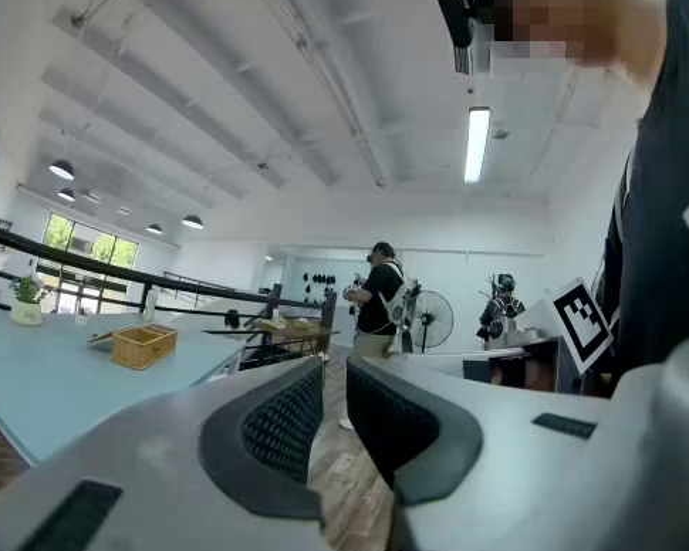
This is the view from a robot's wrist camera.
The box at 145,347 sits 0.5 m from the camera.
The distance between the lens and point 353,175 is 3.8 m.
Between point 240,100 and point 483,203, the more distant from the lens is point 483,203.
The vector from point 416,64 to the box at 145,347 has a length of 2.9 m.
